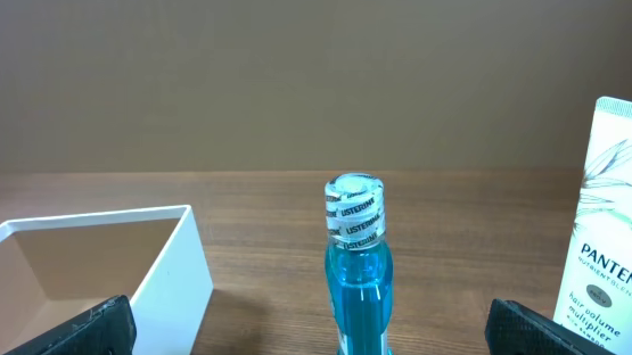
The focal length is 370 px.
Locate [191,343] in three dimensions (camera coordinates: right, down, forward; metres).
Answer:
(-0.110, 0.147, 0.325)

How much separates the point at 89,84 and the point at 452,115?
61.3 cm

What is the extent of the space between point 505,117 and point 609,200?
41.0 cm

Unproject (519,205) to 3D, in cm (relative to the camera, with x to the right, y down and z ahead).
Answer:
(26.8, 3.7, 48.0)

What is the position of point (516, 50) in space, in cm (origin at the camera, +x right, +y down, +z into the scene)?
(27.2, -17.2, 49.6)

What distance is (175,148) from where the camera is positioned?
0.674m

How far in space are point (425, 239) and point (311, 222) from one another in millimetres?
148

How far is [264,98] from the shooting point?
596mm

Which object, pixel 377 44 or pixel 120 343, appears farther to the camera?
pixel 377 44

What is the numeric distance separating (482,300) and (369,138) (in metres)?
0.318

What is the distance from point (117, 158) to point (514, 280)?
688 millimetres

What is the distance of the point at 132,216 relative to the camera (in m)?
0.348

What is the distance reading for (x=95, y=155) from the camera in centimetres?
71.8

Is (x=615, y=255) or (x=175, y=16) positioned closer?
(x=615, y=255)

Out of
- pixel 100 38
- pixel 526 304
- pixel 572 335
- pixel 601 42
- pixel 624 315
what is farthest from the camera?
pixel 100 38

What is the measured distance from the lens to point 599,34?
470 millimetres

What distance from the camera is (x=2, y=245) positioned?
1.126 feet

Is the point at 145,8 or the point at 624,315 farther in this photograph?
the point at 145,8

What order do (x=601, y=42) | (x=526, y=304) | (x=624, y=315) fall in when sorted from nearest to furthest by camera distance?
1. (x=624, y=315)
2. (x=526, y=304)
3. (x=601, y=42)

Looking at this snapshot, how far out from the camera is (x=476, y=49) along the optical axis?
1.651 ft

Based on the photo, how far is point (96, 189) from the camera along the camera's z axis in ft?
2.176

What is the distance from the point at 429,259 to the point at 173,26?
0.501m

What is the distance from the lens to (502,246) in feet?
1.341
